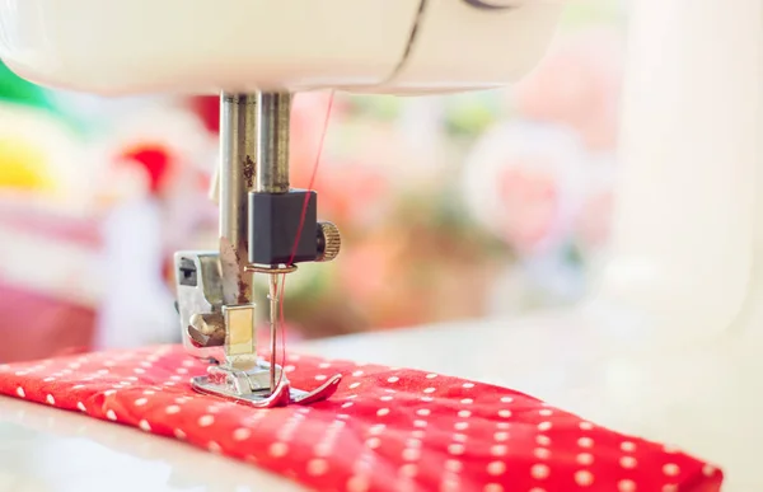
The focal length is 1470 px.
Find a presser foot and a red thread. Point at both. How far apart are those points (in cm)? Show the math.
Presser foot: pixel (260, 387), depth ≈ 33.1 cm
Red thread: pixel (302, 225), depth ≈ 30.9 cm
Gap in the image plane ≈ 3.8 cm
Depth gap = 33.1 − 30.9 = 2.2 cm
Total distance = √(gap in the image plane² + depth gap²) = √(3.8² + 2.2²) = 4.4 cm
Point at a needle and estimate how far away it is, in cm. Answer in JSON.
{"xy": [274, 324], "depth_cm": 32.1}
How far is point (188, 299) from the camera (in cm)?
33.7
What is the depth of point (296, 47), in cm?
28.4
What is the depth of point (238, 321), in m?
0.329
